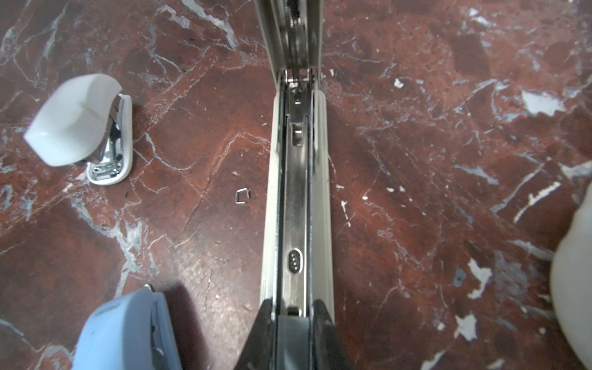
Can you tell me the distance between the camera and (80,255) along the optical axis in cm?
12.2

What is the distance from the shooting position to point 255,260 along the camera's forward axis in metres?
0.114

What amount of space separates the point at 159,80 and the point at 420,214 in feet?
0.622

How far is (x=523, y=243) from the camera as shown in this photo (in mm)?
108

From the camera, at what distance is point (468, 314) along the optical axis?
10.1cm

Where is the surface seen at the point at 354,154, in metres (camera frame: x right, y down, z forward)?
(0.034, -0.016, 0.126)

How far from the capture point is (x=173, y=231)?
122 millimetres

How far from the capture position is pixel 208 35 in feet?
0.526

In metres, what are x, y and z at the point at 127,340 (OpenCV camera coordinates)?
(-0.069, 0.060, 0.084)

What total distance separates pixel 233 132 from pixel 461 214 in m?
0.136

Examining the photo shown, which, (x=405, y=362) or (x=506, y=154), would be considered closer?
(x=405, y=362)

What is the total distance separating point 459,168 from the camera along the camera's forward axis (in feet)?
0.392

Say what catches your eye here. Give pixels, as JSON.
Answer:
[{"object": "stapler", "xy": [296, 200]}]

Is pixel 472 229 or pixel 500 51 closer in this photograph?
pixel 472 229

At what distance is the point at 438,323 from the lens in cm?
10.1

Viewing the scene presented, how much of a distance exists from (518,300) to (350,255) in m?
0.078

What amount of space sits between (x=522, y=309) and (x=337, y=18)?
0.189 meters
